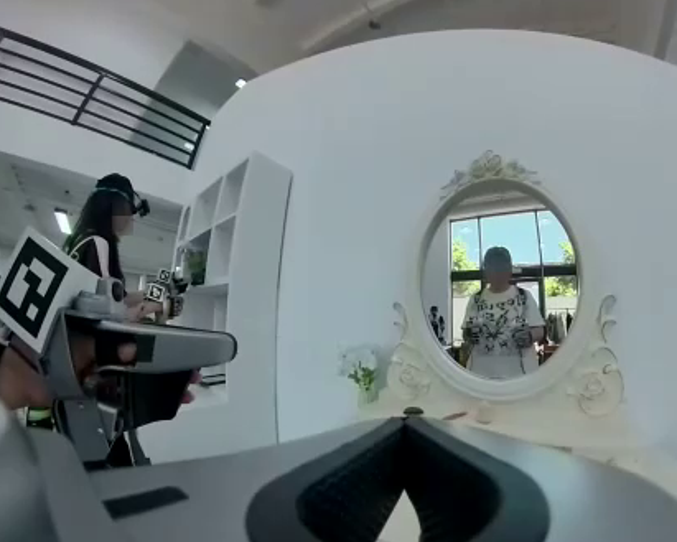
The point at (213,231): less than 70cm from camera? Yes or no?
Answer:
No
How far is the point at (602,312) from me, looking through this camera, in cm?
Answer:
37.2cm
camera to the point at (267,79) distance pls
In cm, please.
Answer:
209.0cm
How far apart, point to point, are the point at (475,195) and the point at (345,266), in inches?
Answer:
20.9in
